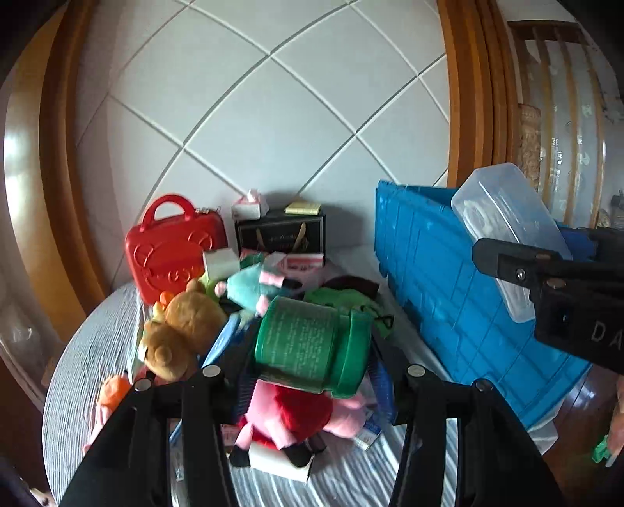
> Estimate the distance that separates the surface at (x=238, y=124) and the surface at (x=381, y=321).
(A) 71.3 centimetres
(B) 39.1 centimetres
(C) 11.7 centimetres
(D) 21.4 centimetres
(A)
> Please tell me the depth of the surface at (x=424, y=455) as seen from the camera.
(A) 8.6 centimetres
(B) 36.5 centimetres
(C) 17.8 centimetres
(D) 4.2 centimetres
(D)
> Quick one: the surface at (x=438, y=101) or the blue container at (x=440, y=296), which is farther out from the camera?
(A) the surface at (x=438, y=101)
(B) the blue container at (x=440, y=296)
(A)
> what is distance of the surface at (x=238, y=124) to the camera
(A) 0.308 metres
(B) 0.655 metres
(B)
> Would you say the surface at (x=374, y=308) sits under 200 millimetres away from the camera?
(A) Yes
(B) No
(B)
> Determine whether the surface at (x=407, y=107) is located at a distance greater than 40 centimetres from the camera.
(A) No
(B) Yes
(B)
